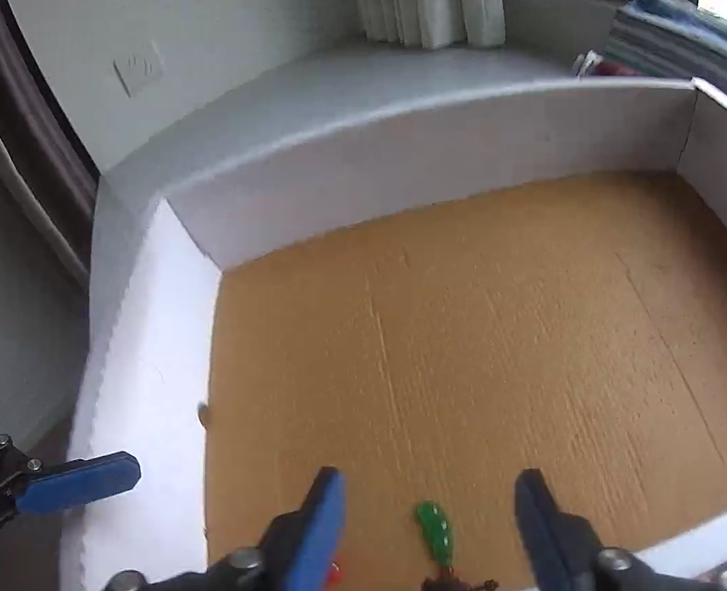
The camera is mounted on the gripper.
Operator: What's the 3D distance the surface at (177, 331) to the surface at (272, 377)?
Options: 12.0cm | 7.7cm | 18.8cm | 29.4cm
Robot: 7.7cm
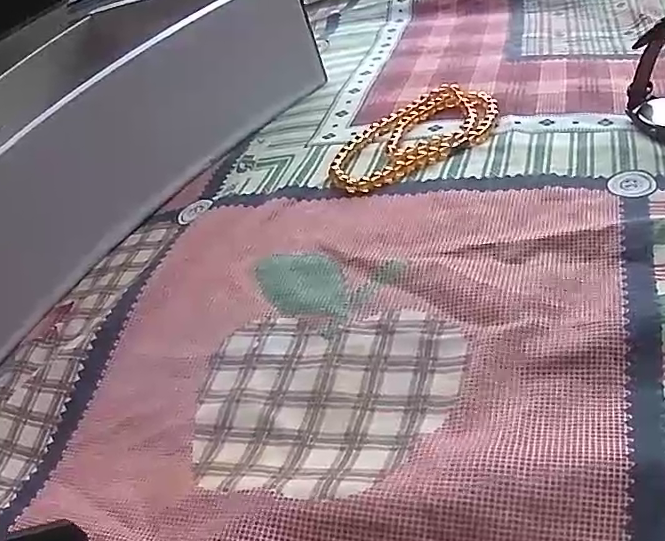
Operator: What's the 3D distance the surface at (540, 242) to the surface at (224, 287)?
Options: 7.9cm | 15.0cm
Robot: 15.0cm
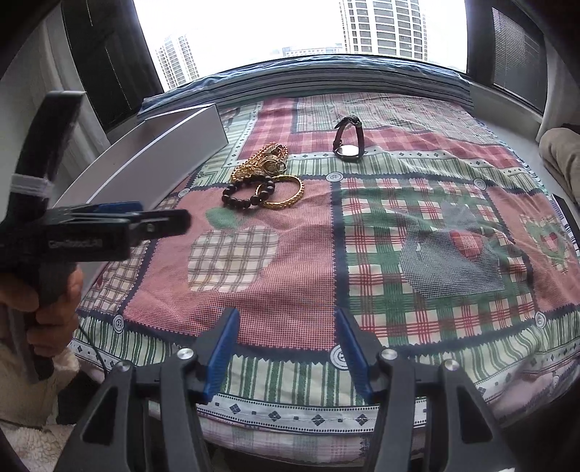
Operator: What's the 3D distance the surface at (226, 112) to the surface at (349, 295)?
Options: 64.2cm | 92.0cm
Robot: 64.2cm
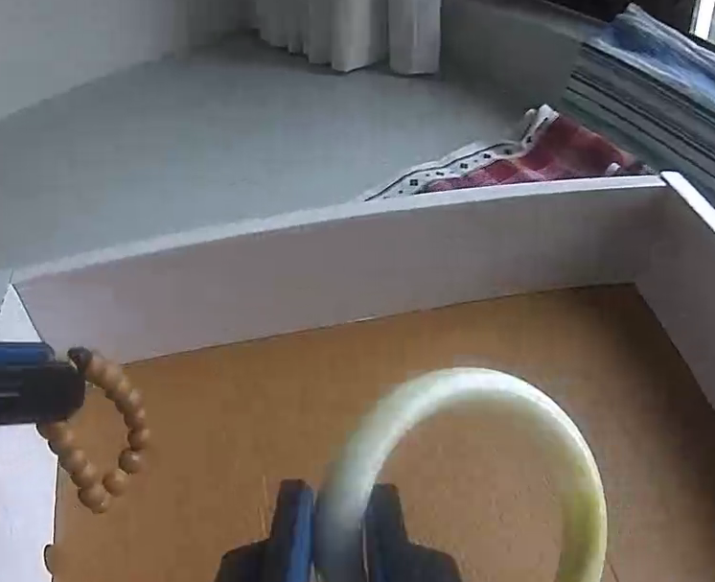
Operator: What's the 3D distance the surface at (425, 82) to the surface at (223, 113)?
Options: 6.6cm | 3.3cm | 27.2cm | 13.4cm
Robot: 27.2cm
